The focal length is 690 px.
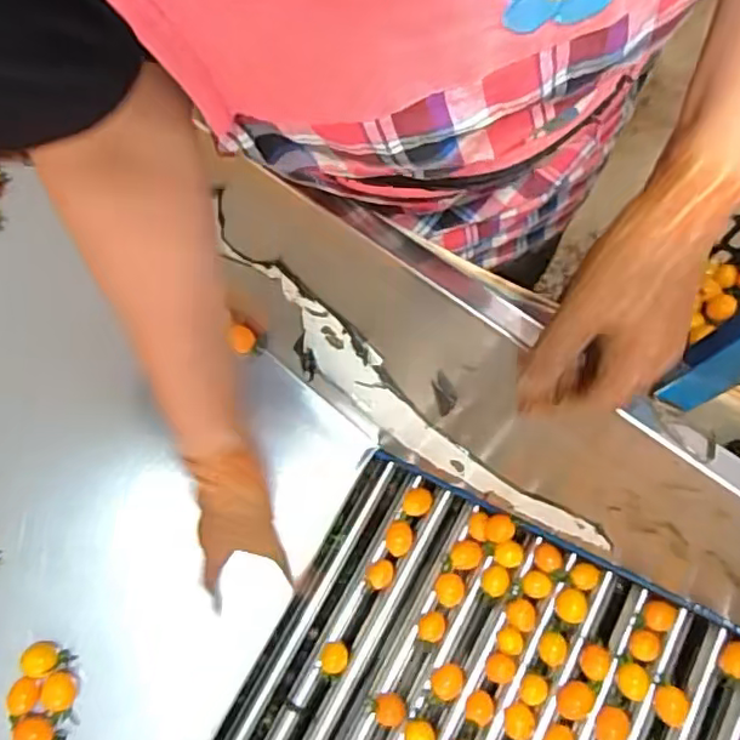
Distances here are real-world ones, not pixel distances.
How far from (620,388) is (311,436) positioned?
1.190ft

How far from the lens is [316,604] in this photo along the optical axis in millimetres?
642

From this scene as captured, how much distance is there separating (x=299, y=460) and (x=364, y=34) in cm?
47.5

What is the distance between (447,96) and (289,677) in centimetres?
54.1

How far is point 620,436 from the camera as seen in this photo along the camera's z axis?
0.450 m

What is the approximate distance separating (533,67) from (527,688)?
49.2 cm

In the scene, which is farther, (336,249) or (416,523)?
(416,523)

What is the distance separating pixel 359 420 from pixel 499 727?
0.912ft

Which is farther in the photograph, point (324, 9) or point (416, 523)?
point (416, 523)

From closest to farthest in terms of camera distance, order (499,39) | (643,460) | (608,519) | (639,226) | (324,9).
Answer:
1. (324,9)
2. (499,39)
3. (639,226)
4. (643,460)
5. (608,519)

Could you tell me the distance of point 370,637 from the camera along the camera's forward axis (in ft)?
2.027

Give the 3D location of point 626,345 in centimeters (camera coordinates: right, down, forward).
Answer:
(12.3, -1.2, 32.8)

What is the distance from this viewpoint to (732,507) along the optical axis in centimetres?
43.8

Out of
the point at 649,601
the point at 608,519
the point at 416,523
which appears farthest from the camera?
the point at 416,523

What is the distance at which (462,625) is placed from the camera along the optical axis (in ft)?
1.972

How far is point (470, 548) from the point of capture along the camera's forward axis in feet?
2.018

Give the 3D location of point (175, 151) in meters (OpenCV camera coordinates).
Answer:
(-0.098, -0.110, 0.346)

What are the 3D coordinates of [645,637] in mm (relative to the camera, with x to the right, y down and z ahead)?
(223, 216, 554)

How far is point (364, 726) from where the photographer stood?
58.3 centimetres

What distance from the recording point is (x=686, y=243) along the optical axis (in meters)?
0.315

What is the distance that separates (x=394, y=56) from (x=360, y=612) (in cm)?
52.5

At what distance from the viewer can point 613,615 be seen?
57.5cm

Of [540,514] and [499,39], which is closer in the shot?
[499,39]
